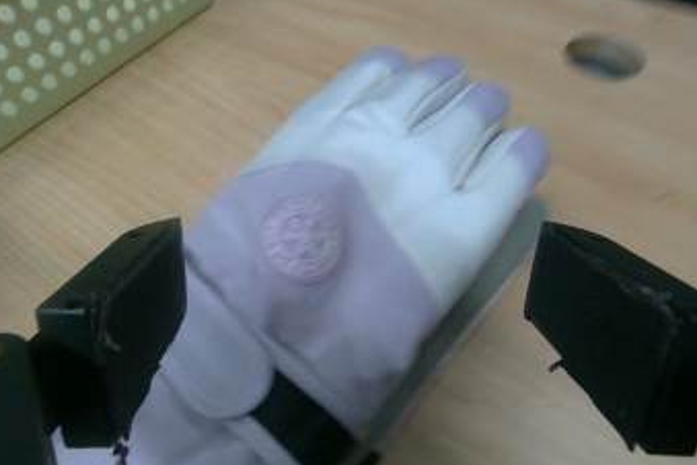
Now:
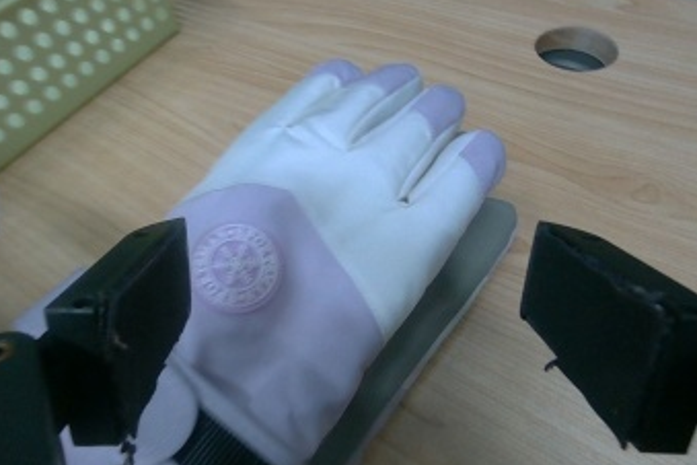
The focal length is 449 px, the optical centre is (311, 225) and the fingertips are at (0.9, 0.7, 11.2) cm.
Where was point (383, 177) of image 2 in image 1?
[439, 165]
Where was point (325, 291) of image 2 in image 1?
[382, 268]
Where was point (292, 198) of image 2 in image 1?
[354, 178]
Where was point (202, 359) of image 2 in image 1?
[271, 323]
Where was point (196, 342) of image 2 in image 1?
[266, 308]
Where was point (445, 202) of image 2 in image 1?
[496, 193]
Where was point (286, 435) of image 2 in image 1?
[353, 397]
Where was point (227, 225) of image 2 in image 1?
[294, 198]
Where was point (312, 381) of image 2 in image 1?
[373, 351]
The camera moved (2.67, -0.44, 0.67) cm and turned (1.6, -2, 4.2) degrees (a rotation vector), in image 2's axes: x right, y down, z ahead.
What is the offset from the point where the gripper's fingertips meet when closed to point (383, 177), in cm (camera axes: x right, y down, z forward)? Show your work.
Match in image 1: (439, 165)
Lens distortion: small
Without the rotation = (439, 165) rotated by (-1.6, 2, -4.2) degrees = (451, 167)
Disparity in x = 451 - 383 = 68 px
Pixels from centre = 451 - 311 = 140 px
Depth = (focal length · move right - pixels from centre · move ahead) / disparity = (449 · 2.67 - 140 · 0.67) / 68 = (1198.83 - 93.8) / 68 = 1105.03 / 68 = 16.3 cm
Right of the camera = (x - centre x) · depth / focal length = (383 - 311) · 16.3 / 449 = 2.6 cm
Down from the camera = (y - centre y) · depth / focal length = (177 - 225) · 16.3 / 449 = -1.7 cm
From the fingertips = (right, down, depth) - fingertips = (2.6, -1.7, 16.3) - (0.9, 0.7, 11.2) = (1.7, -2.4, 5.1) cm
Would the fingertips close on that exact spot? no
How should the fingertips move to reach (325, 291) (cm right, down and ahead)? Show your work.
Match in image 1: (382, 268)
Lens distortion: small
Without the rotation = (382, 268) rotated by (-1.6, 2, -4.2) degrees = (402, 275)
Disparity in x = 402 - 325 = 77 px
Pixels from centre = 402 - 311 = 91 px
Depth = (focal length · move right - pixels from centre · move ahead) / disparity = (449 · 2.67 - 91 · 0.67) / 77 = (1198.83 - 60.97) / 77 = 1137.86 / 77 = 14.8 cm
Right of the camera = (x - centre x) · depth / focal length = (325 - 311) · 14.8 / 449 = 0.5 cm
Down from the camera = (y - centre y) · depth / focal length = (291 - 225) · 14.8 / 449 = 2.2 cm
From the fingertips = (right, down, depth) - fingertips = (0.5, 2.2, 14.8) - (0.9, 0.7, 11.2) = (-0.4, 1.5, 3.6) cm
Would the fingertips close on that exact spot? no
